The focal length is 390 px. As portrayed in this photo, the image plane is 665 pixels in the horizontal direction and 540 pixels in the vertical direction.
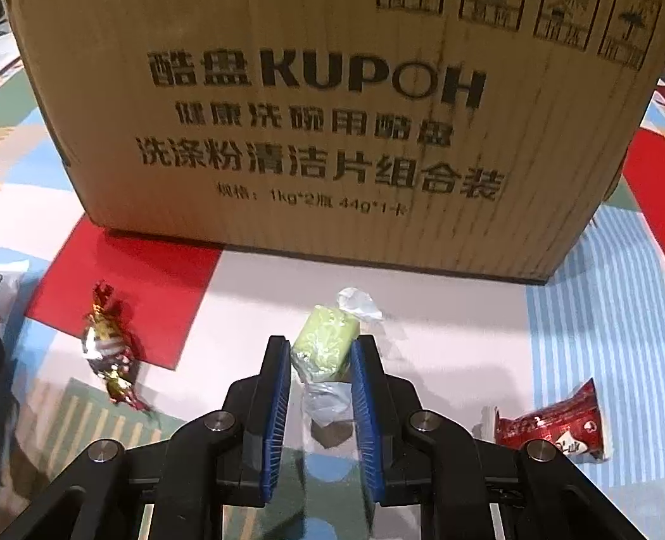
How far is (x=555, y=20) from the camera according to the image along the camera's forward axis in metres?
0.075

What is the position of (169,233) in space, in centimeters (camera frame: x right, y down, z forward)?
(-7.7, -1.7, 17.3)

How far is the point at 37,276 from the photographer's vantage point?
6.65 inches

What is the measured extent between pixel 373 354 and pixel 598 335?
12.6 cm

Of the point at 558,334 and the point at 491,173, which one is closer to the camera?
the point at 491,173

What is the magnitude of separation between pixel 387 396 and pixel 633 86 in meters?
0.114

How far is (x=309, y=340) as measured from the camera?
5.00 inches

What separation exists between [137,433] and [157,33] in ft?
0.466

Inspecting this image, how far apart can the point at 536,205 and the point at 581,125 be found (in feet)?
0.120

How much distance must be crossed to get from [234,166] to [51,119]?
86 millimetres

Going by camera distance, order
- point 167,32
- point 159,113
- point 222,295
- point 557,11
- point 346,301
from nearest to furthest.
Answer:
point 557,11, point 167,32, point 159,113, point 346,301, point 222,295

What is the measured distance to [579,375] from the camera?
0.143m

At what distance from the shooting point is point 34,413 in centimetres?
12.8

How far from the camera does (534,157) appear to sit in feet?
0.367

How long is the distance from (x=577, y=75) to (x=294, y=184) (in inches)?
4.03

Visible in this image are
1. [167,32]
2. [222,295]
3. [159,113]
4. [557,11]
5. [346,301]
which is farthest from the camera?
[222,295]

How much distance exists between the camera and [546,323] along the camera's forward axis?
15.9 centimetres

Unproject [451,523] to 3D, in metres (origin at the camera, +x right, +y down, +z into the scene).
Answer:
(0.019, 0.041, 0.051)

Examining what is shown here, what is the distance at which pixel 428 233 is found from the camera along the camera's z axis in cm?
14.9

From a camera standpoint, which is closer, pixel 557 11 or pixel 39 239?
pixel 557 11

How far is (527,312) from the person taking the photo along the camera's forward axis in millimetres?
163

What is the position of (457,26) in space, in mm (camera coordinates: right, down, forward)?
(33, -62, 83)

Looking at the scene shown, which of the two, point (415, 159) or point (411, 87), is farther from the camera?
point (415, 159)
